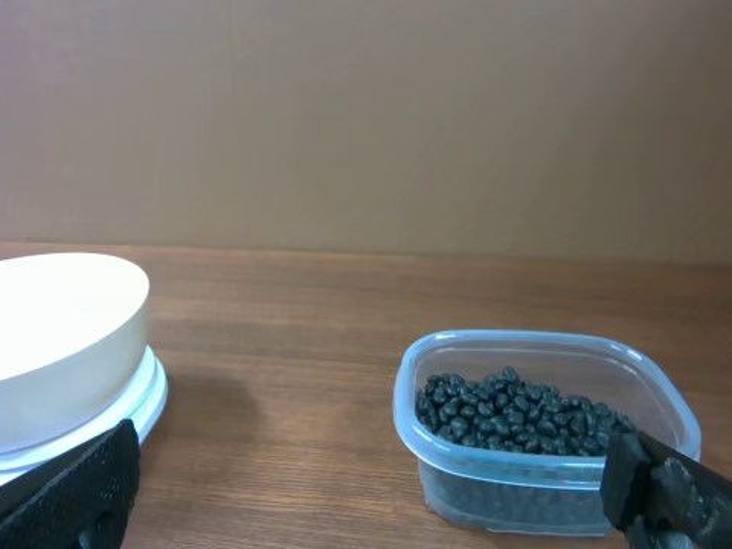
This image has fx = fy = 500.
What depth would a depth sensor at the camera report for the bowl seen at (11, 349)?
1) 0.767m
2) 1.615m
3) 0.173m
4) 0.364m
4)
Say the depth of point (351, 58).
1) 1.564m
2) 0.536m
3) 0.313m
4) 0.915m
2)
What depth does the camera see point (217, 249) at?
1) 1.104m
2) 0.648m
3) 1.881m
2)
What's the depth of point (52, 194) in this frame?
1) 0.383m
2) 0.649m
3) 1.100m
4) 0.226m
2)
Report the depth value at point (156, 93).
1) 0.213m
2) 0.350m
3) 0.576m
3)
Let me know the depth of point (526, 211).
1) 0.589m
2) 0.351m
1)
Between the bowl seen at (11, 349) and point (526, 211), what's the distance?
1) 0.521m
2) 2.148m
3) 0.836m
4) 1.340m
1)
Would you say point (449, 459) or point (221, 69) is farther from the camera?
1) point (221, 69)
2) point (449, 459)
1)
